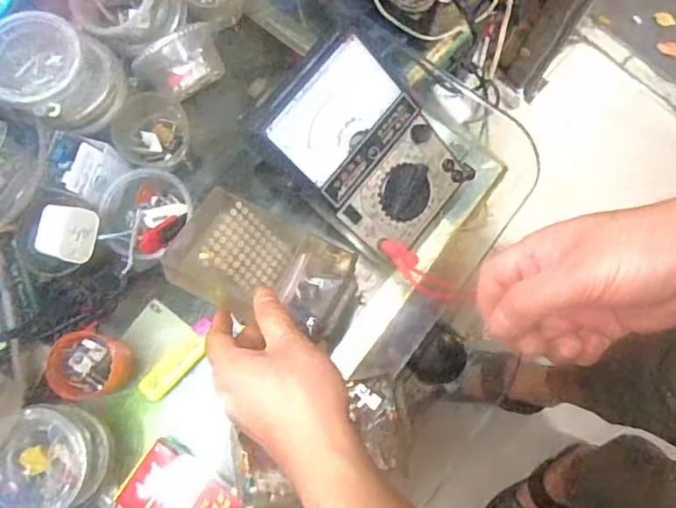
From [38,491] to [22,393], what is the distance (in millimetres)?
73

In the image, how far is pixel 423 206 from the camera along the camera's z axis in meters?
0.483

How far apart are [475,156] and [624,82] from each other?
1183 mm

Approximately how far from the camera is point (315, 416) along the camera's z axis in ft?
1.114

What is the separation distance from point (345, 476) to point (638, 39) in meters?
1.764

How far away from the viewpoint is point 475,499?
4.184 feet

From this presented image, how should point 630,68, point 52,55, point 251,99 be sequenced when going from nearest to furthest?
point 52,55 → point 251,99 → point 630,68

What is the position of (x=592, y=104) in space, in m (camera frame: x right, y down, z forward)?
(0.648, -0.380, 1.481)

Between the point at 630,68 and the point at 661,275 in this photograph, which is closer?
the point at 661,275

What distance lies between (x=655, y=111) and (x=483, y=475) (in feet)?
3.262

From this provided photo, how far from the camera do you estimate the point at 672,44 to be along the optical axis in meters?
1.693

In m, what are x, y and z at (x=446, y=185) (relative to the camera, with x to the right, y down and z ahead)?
(0.091, -0.058, 0.489)

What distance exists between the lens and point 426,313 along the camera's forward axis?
0.516 meters

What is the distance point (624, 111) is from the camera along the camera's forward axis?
1.475m

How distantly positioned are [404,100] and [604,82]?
4.163 ft

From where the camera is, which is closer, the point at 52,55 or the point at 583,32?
the point at 52,55

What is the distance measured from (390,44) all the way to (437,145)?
23.9 centimetres

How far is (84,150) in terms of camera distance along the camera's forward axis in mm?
496

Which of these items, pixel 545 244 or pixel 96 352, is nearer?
pixel 545 244

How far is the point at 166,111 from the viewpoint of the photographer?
529 mm

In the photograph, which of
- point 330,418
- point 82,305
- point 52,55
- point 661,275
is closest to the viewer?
point 661,275

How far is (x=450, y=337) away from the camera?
61.6 cm

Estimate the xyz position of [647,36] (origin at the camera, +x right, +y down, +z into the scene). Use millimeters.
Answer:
(900, -632, 1690)
